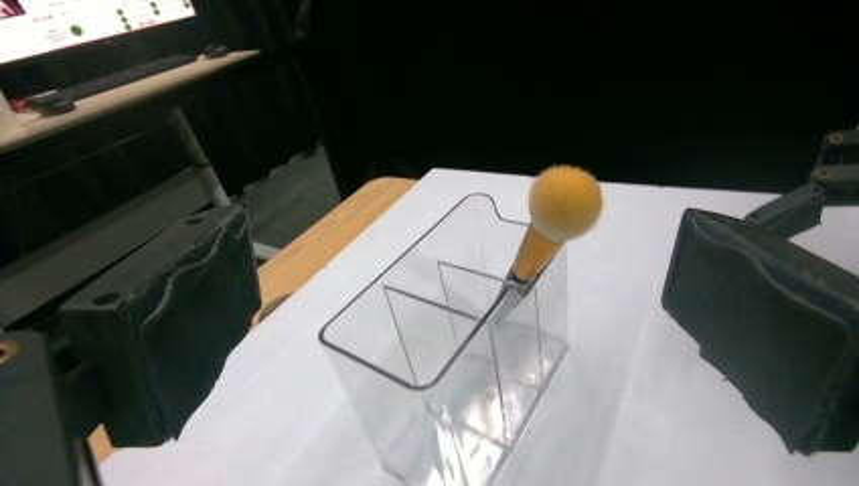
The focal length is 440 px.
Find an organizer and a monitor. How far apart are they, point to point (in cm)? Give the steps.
Organizer: at (434, 408), depth ≈ 16.1 cm
Monitor: at (45, 25), depth ≈ 124.7 cm
Difference across the image ≈ 129.2 cm
Depth difference = 124.7 − 16.1 = 108.6 cm
Distance = √(difference across the image² + depth difference²) = √(129.2² + 108.6²) = 168.8 cm
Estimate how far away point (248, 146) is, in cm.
229.2
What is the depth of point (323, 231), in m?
0.511
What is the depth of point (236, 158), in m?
2.250
